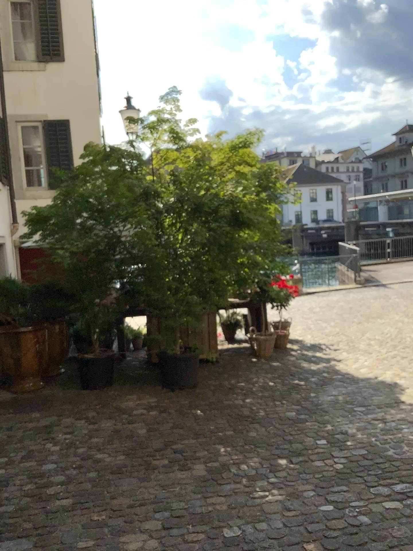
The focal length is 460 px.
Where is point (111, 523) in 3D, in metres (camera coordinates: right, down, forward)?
(-0.53, 1.37, 2.54)

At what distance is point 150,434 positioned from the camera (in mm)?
3797

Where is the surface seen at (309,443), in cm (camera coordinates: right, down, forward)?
(77, 128, 349)

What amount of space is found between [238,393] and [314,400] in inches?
30.7

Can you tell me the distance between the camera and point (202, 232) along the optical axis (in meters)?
4.75

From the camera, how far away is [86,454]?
347 cm

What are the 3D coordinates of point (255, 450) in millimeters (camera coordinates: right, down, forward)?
(360, 1303, 3420)

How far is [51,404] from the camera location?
189 inches

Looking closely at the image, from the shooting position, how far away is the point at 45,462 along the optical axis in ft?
11.0

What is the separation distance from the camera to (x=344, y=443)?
11.3 ft

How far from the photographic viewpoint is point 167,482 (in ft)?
9.77

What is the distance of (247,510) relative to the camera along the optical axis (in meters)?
2.61

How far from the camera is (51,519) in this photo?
8.54 feet

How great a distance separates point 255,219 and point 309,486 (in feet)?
9.34
